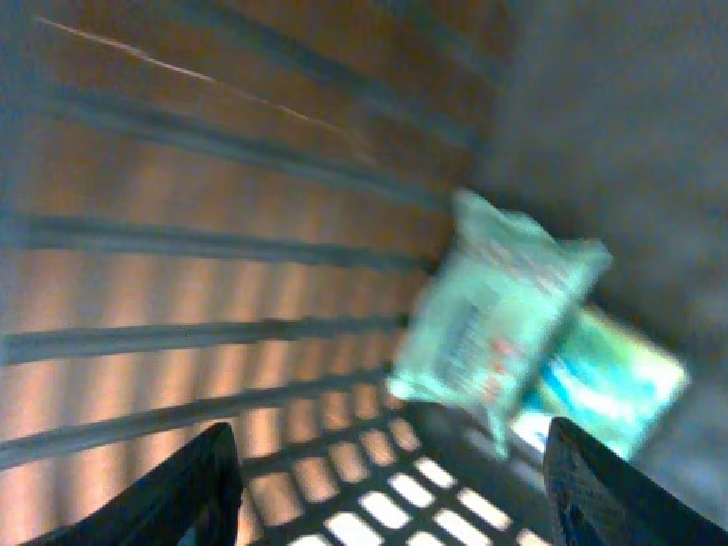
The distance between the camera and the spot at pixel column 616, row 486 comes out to 6.8 cm.
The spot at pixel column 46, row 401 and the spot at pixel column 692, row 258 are 26.0 cm apart.
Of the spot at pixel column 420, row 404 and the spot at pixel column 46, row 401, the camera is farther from the spot at pixel column 420, row 404.
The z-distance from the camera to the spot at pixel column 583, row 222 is 24.4 cm.
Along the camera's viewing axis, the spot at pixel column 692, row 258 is 21.4 cm out.
